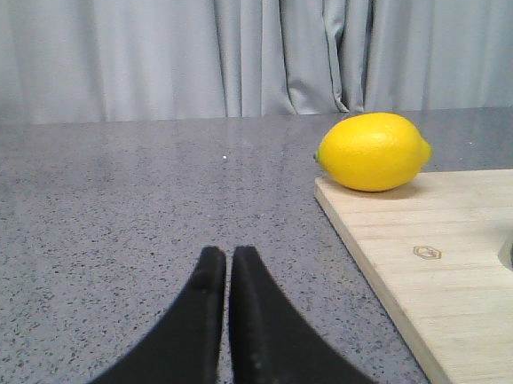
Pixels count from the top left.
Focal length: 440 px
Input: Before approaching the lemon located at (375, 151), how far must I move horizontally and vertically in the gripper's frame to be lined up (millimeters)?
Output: The sideways and vertical offset from the gripper's axis to the lemon located at (375, 151) is 118 millimetres to the right and 47 millimetres down.
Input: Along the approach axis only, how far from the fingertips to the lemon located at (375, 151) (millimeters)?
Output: The approach depth from the fingertips to the lemon located at (375, 151) is about 224 millimetres.
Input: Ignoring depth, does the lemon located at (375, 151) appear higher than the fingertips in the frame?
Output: Yes.
